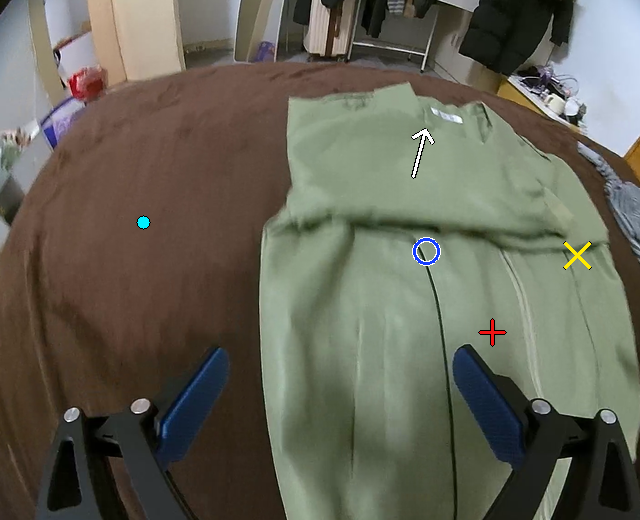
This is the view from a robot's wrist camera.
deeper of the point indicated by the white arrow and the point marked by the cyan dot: the point indicated by the white arrow
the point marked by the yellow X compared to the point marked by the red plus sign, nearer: the point marked by the red plus sign
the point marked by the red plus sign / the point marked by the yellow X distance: 23.6 cm
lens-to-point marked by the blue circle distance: 26.1 cm
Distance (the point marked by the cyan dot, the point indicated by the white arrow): 36.3 cm
